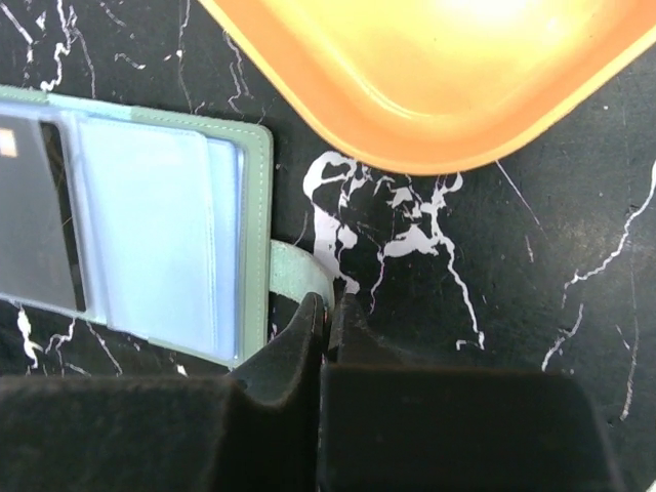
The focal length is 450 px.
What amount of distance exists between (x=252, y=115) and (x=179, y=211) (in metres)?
0.049

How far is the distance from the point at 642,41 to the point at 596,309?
0.277 feet

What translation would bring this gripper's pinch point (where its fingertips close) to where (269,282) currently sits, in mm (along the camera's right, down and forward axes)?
(-24, -5, 30)

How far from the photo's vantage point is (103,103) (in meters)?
0.177

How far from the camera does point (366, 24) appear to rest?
134 mm

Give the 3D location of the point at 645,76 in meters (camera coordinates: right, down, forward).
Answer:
(0.088, -0.047, 0.117)

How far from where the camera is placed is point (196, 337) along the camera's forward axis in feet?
0.644

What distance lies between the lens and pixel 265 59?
0.367 feet

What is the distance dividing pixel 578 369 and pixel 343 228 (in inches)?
3.84

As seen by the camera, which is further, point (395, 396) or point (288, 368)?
point (288, 368)

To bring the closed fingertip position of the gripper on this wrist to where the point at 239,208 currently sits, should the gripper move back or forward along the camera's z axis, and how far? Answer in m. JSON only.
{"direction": "forward", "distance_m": 0.020}

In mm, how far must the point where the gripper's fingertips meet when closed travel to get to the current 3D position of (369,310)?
27

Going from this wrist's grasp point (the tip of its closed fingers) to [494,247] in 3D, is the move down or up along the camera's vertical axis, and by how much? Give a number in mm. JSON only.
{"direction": "up", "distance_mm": 19}

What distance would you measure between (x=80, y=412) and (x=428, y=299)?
0.141m

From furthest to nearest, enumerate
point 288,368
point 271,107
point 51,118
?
point 51,118 → point 271,107 → point 288,368

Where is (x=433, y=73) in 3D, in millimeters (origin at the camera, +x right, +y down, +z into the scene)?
(32, -52, 133)

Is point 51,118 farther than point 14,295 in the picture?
No

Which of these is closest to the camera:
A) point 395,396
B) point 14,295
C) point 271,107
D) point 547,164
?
point 395,396

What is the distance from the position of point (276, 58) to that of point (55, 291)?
0.541ft

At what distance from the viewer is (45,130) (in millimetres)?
185

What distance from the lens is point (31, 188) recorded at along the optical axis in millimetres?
197

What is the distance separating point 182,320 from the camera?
0.196 metres

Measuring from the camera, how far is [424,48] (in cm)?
13.1

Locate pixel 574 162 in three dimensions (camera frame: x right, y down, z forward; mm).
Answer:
(75, -25, 130)

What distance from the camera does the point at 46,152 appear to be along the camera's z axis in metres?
0.187

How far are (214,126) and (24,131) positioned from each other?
8.8 cm

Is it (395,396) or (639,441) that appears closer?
(395,396)
